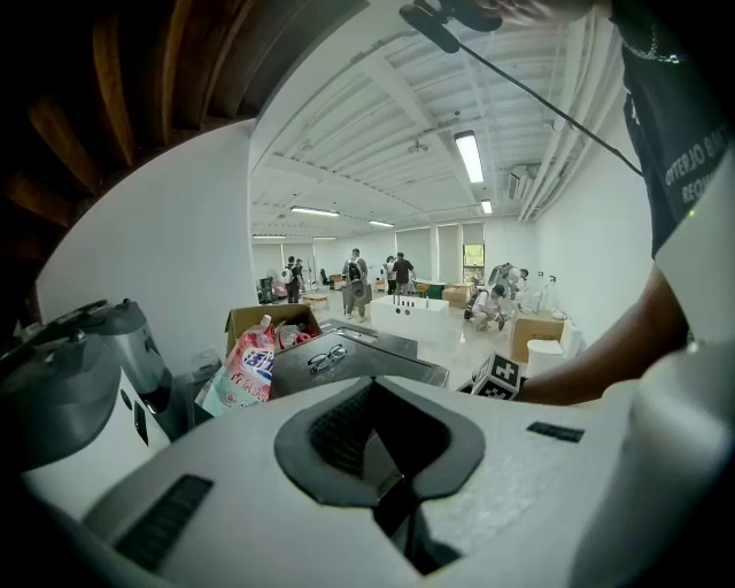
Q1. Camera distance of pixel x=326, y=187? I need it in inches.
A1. 117.7 inches.

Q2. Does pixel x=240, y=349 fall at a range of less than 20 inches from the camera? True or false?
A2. True.

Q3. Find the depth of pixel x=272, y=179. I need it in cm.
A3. 238.5 centimetres.

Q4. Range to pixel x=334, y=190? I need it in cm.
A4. 313.8 centimetres.

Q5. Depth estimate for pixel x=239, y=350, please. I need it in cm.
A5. 33.6 centimetres.

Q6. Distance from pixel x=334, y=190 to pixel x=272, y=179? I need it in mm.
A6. 1203 millimetres.

